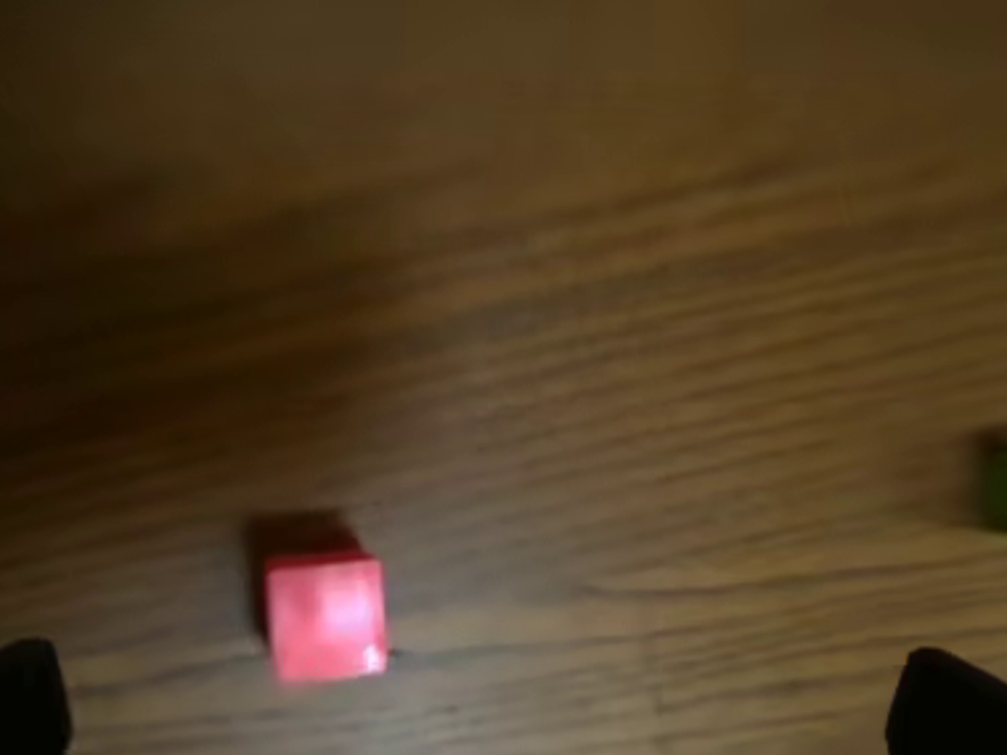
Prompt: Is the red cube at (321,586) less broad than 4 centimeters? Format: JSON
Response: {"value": true}

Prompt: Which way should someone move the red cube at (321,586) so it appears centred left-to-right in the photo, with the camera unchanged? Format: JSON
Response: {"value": "right"}

